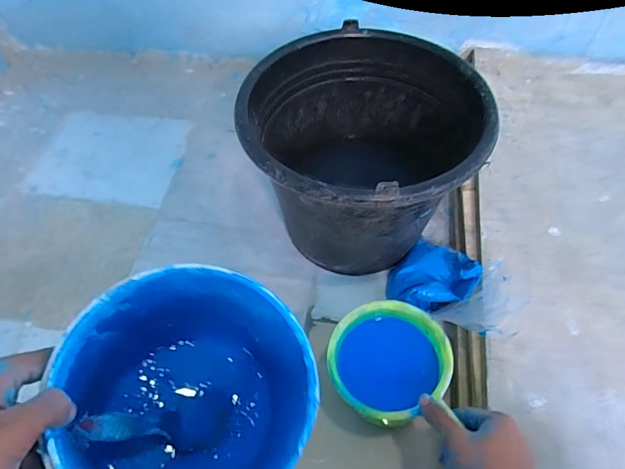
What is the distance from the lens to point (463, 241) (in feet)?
2.181

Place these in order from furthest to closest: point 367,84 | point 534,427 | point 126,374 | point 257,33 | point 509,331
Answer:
1. point 257,33
2. point 367,84
3. point 509,331
4. point 534,427
5. point 126,374

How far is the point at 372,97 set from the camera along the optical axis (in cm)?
71.3

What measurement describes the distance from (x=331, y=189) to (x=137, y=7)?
2.326 ft

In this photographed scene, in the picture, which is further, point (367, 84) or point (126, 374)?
point (367, 84)

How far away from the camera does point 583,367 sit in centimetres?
52.9

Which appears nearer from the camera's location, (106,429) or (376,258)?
(106,429)

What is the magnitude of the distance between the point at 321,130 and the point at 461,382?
0.440 m

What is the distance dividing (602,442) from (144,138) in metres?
0.852

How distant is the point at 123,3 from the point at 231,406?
842 millimetres

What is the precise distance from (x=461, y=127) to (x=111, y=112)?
27.02 inches

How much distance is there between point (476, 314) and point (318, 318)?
22.0 cm

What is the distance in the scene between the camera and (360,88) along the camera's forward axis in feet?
2.317

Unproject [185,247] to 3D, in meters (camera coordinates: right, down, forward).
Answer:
(-0.208, 0.022, 0.736)

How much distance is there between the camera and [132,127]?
0.892 m

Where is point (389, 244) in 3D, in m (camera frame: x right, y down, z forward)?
(0.105, 0.014, 0.616)

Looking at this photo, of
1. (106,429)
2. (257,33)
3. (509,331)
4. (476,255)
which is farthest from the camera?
(257,33)

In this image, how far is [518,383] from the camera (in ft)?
1.706

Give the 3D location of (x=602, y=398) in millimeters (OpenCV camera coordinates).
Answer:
(329, 186, 509)

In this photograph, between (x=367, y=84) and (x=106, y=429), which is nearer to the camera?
(x=106, y=429)

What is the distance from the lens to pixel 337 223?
1.852ft

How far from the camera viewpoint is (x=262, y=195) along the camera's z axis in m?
0.769

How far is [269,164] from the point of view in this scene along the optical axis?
502 mm
